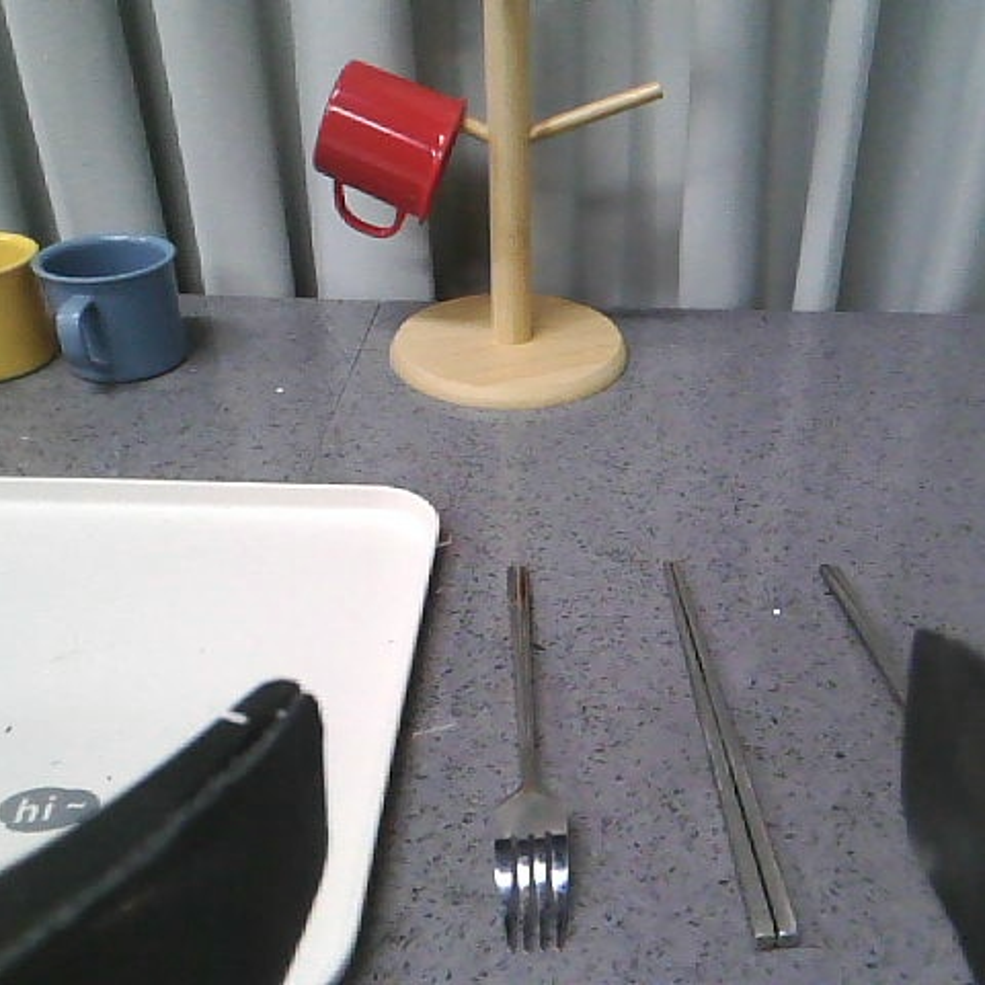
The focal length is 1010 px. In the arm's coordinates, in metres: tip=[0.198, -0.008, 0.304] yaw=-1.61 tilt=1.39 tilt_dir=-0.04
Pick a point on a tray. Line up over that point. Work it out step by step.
Tray: pixel (126, 606)
Where the gripper would land: below the picture
Error right in the picture ≈ -0.206 m
Error up in the picture ≈ 0.253 m
Picture right, in the arm's axes = (cos(yaw), sin(yaw)) = (cos(-1.61), sin(-1.61)) = (-0.039, -0.999)
Picture up, in the arm's axes = (-sin(yaw), cos(yaw)) = (0.999, -0.039)
Move = error right * picture right + error up * picture up = -0.206 * (-0.039, -0.999) + 0.253 * (0.999, -0.039) = (0.261, 0.196) m
New position = tip + move = (0.198, -0.008) + (0.261, 0.196) = (0.459, 0.188) m
Distance to move = sqrt(0.261^2 + 0.196^2) = 0.326 m
Lined up before moving (within 0.02 m)? 0.326 >= 0.02, so no
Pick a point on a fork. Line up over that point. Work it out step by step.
Fork: pixel (532, 850)
Where the gripper would land: below the picture
Error right in the picture ≈ -0.029 m
Error up in the picture ≈ 0.137 m
Picture right, in the arm's axes = (cos(yaw), sin(yaw)) = (cos(-1.61), sin(-1.61)) = (-0.039, -0.999)
Picture up, in the arm's axes = (-sin(yaw), cos(yaw)) = (0.999, -0.039)
Move = error right * picture right + error up * picture up = -0.029 * (-0.039, -0.999) + 0.137 * (0.999, -0.039) = (0.138, 0.024) m
New position = tip + move = (0.198, -0.008) + (0.138, 0.024) = (0.336, 0.016) m
Distance to move = sqrt(0.138^2 + 0.024^2) = 0.140 m
Lined up before moving (within 0.02 m)? 0.140 >= 0.02, so no
